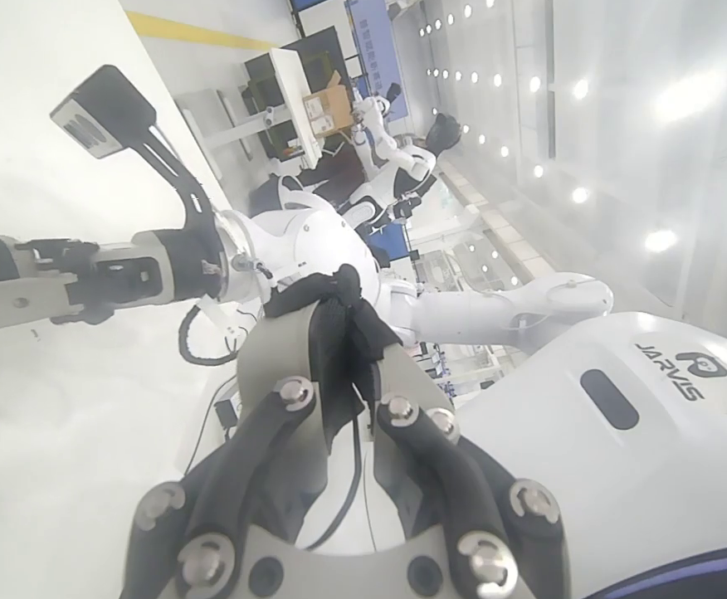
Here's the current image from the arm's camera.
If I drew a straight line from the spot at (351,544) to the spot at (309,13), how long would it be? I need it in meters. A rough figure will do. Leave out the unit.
6.3
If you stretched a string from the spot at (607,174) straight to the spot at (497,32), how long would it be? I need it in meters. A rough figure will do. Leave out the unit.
2.8
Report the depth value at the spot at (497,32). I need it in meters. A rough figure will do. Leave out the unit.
5.6
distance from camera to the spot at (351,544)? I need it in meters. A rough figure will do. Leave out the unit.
0.4
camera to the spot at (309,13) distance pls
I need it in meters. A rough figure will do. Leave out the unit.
5.1
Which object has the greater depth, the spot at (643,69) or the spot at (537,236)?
spot at (537,236)
